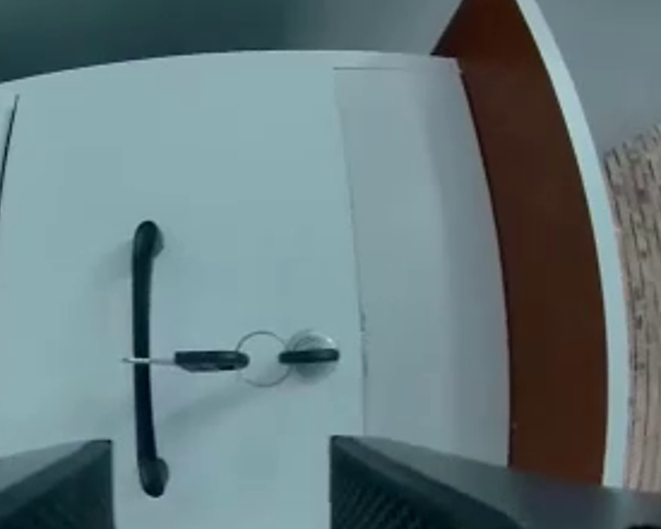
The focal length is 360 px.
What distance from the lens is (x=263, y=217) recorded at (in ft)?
0.570

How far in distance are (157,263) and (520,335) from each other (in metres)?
0.187

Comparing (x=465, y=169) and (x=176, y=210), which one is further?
(x=465, y=169)

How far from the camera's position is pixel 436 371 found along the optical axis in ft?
0.581

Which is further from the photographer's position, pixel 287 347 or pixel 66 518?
pixel 287 347

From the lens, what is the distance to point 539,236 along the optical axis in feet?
0.574

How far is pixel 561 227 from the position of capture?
16.0 cm

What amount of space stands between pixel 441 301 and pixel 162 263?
0.453ft

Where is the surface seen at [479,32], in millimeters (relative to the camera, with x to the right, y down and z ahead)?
(93, -133, 196)

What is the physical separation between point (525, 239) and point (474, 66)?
10.8 centimetres

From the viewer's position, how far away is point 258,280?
0.168 m

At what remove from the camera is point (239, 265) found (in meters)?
0.167

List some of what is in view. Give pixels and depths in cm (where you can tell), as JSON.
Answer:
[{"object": "key", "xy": [239, 359]}, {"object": "white drawer", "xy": [191, 176], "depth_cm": 16.9}, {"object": "black handle", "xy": [145, 357], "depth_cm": 14.7}]

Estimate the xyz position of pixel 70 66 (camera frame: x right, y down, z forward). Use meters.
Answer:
(-0.361, -0.297, 0.399)

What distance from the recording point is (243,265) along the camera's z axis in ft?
0.549

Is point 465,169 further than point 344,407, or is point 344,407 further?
point 465,169

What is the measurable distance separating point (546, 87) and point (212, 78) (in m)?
0.170

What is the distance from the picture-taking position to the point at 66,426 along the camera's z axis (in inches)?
5.25
